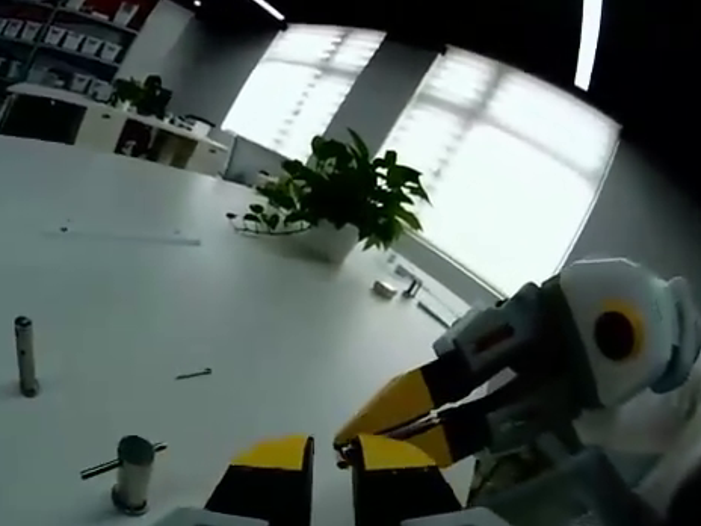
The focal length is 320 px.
proximity winner the surface at (169,334) vs the surface at (386,316) = the surface at (169,334)
extra camera distance the surface at (463,259) compared to the surface at (169,414) = 222.5 centimeters
the surface at (518,88) z distance from camera = 221.9 centimeters
camera depth of the surface at (408,130) = 266.8 centimeters
depth at the surface at (188,293) = 37.2 centimeters
point-to-point distance the surface at (518,88)–the surface at (169,334) = 303.8 centimeters
dist the surface at (386,316) to the surface at (408,130) = 237.9 centimeters
